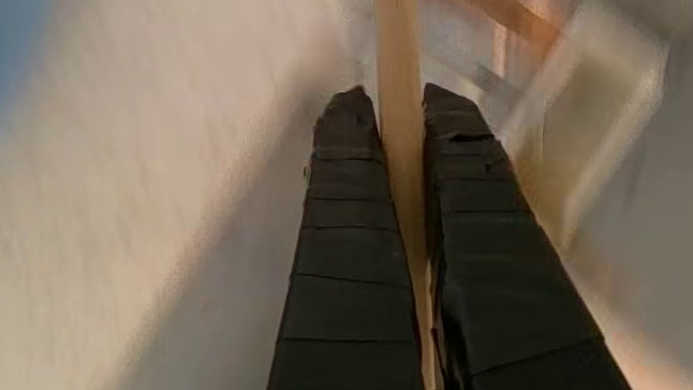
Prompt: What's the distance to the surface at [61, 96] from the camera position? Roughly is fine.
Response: 0.21 m.

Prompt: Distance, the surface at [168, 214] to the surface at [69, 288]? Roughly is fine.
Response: 0.04 m.

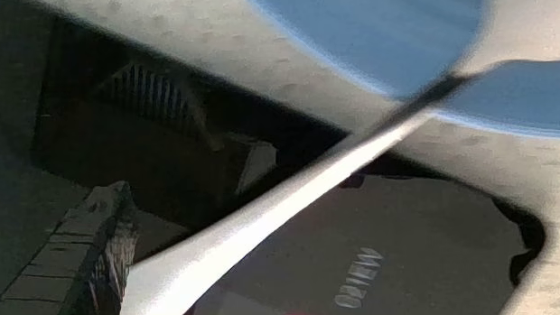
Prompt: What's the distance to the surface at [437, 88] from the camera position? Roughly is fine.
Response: 0.13 m.

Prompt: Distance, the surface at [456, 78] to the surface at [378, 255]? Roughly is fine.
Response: 0.06 m.

